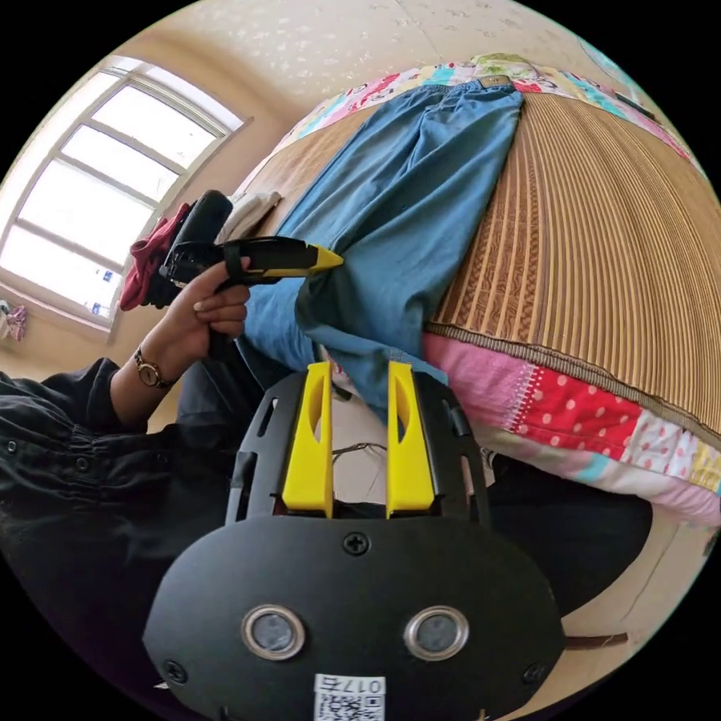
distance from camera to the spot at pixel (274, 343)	36 cm
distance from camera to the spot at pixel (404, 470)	7 cm
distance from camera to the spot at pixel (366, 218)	26 cm
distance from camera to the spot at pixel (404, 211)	24 cm
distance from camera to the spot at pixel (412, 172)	25 cm
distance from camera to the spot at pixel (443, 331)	20 cm
